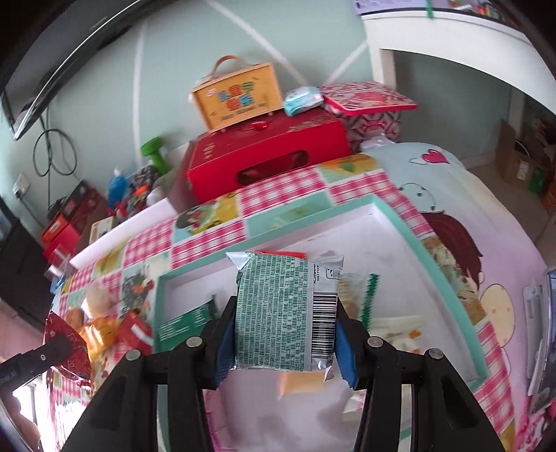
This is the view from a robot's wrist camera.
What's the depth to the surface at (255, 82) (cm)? Approximately 39.1 centimetres
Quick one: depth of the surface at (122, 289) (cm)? Approximately 28.5 centimetres
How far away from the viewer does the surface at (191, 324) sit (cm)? Approximately 19.2 centimetres
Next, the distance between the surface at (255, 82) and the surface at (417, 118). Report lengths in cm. Approximately 61.3 centimetres
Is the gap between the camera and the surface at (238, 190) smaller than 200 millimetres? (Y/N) N
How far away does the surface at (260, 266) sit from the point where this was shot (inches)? Approximately 4.3 inches
